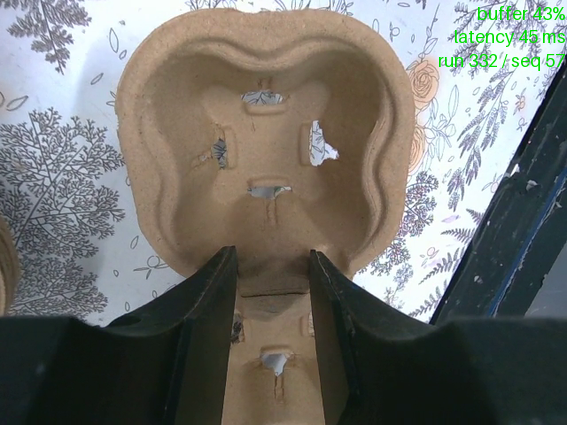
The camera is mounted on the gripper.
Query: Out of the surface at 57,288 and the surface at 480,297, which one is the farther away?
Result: the surface at 480,297
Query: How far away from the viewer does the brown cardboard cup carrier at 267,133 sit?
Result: 16.3 cm
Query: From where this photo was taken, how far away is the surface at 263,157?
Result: 16.7 cm
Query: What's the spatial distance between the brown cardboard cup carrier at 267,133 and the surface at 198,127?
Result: 3.3 cm
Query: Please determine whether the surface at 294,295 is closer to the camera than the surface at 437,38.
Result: yep
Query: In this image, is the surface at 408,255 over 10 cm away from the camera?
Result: yep
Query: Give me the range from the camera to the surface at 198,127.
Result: 14.8 cm
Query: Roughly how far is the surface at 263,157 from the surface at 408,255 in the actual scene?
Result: 15.2 cm
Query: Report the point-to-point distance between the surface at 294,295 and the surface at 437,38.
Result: 17.8 cm
